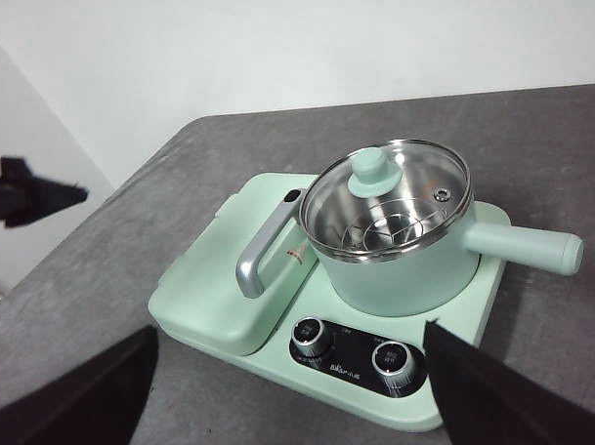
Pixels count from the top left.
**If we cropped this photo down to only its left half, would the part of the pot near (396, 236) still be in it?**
no

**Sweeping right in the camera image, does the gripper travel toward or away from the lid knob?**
toward

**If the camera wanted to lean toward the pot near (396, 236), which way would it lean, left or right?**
right

